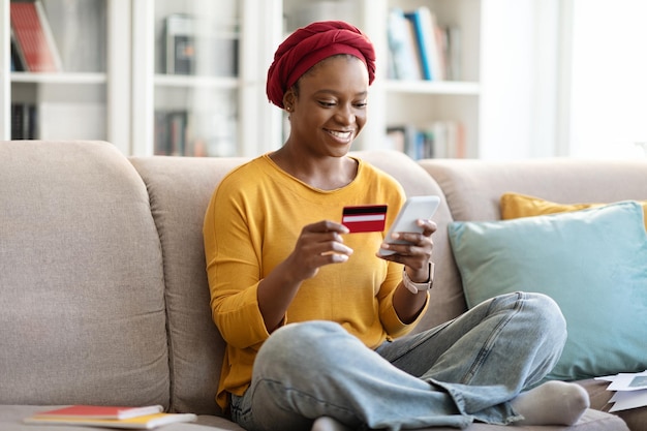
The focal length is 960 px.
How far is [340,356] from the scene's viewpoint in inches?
62.6

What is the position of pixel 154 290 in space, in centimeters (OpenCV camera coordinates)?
(-35, 16, 200)

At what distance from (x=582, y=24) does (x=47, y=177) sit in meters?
2.54

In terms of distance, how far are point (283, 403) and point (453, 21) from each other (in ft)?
8.48

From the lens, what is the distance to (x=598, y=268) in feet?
7.31

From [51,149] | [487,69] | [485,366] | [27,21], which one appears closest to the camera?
[485,366]

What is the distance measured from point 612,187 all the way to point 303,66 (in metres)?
1.03

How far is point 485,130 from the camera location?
12.7 ft

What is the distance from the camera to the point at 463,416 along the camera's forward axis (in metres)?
1.65

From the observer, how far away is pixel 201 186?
2127mm

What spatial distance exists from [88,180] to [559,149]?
245cm

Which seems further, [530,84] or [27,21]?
[530,84]

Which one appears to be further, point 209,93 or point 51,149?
point 209,93

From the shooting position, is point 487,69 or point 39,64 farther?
point 487,69

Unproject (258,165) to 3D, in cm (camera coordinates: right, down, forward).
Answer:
(-13, -10, 201)

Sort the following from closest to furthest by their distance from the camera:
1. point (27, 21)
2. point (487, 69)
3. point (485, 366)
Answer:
point (485, 366) < point (27, 21) < point (487, 69)

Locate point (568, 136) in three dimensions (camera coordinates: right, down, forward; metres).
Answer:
(1.00, -0.32, 3.93)

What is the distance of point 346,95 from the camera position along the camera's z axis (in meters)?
1.96

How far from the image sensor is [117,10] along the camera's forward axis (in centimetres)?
325

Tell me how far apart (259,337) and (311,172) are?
0.39 meters

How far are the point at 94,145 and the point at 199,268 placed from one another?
0.39m

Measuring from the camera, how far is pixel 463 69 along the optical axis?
12.8ft

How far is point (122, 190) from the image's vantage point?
2053 mm
